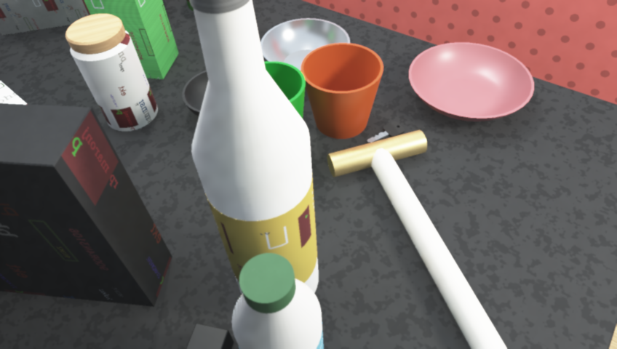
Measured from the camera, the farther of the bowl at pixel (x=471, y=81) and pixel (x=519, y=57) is pixel (x=519, y=57).
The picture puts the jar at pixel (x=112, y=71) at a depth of 505 millimetres.
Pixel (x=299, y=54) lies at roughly 660 millimetres from the camera.
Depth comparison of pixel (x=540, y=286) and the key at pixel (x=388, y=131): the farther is the key at pixel (x=388, y=131).
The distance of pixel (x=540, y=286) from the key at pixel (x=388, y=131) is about 234 millimetres.
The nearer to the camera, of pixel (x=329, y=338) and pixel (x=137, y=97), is pixel (x=329, y=338).
